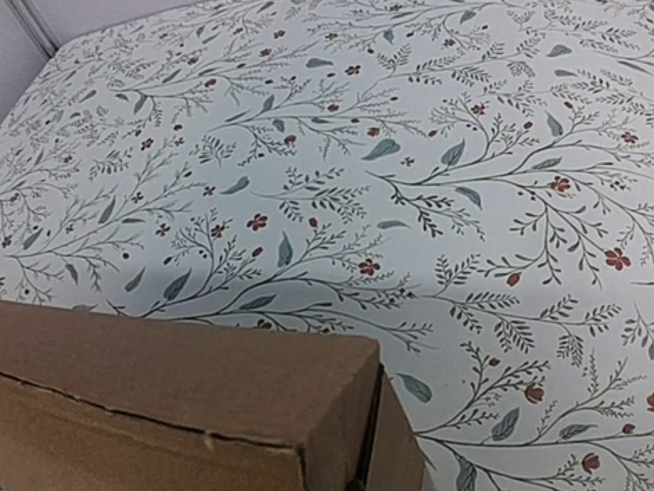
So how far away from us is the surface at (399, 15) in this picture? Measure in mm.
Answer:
510
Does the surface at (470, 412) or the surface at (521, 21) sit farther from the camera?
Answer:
surface at (521, 21)
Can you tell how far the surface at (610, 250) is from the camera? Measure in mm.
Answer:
294
